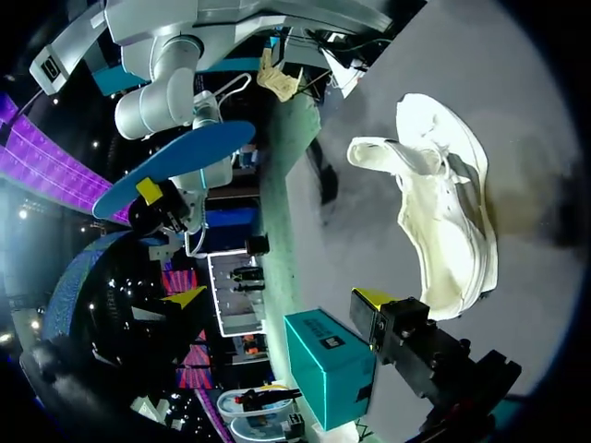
Q1. quick check: point (x=425, y=137) or point (x=404, y=160) closer to cam?
A1. point (x=404, y=160)

Q2. How far away does point (x=352, y=148) sit from the point where this was shot?
A2. 16.2 cm

Q3. Point (x=186, y=101) — depth?
A3. 32.4 cm

